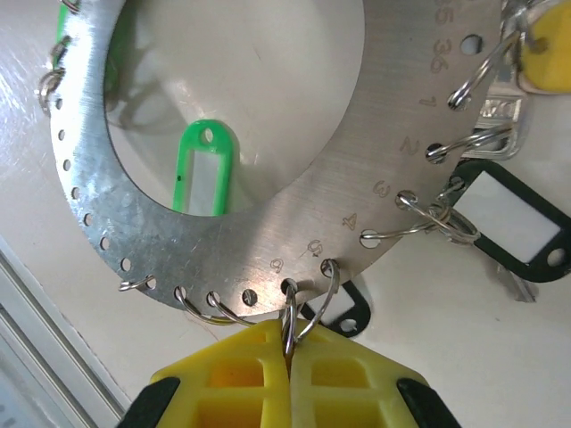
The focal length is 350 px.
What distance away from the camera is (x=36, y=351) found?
0.203m

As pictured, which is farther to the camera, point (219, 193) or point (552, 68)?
point (219, 193)

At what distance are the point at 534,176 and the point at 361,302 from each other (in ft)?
0.224

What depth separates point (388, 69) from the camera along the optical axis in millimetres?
84

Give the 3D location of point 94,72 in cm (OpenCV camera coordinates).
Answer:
(-7.1, -5.3, 13.0)

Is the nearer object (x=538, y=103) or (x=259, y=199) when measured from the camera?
(x=538, y=103)

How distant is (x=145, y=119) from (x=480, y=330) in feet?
0.477

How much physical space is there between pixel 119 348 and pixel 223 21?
0.160m

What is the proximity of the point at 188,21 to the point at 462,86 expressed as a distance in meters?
0.093

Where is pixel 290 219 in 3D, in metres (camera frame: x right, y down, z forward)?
(0.002, 0.002, 0.098)

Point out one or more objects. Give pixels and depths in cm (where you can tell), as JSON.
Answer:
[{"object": "keyring", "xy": [384, 134]}, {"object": "green tag", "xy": [203, 170], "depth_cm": 13.2}]

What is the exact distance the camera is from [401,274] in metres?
0.123

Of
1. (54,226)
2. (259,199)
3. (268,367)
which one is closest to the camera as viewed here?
(268,367)

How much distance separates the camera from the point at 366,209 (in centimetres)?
8.9

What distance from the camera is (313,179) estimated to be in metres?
0.095

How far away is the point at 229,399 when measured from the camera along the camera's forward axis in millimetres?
58

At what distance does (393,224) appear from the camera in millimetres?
87

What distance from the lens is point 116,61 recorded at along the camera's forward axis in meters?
0.134
